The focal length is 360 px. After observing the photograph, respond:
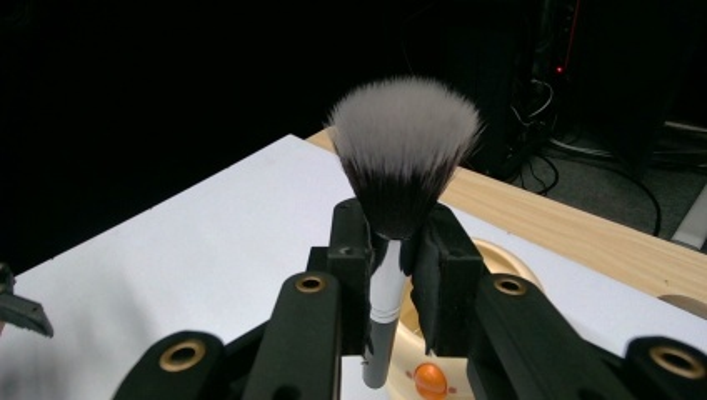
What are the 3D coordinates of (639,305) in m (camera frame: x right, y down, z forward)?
(0.224, 0.083, 0.281)

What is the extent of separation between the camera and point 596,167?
1.443 meters

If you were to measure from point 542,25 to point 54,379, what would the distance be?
5.401ft

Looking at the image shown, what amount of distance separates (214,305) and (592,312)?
335 millimetres

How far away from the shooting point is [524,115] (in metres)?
1.415

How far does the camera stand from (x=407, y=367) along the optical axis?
0.622ft

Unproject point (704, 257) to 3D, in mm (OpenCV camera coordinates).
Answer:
(321, 53, 329)

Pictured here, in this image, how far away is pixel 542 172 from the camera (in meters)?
1.477

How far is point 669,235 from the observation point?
1132 mm

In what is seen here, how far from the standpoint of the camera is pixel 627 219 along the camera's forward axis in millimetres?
1215

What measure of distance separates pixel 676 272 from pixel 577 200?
114.0 cm

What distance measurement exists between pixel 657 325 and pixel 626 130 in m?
1.231

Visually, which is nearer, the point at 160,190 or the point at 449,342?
the point at 449,342

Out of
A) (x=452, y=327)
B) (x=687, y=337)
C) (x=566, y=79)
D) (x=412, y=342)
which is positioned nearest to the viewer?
(x=452, y=327)

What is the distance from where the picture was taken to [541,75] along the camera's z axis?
142.4 cm

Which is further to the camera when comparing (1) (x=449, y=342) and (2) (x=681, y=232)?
(2) (x=681, y=232)

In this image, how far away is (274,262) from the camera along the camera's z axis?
390 mm
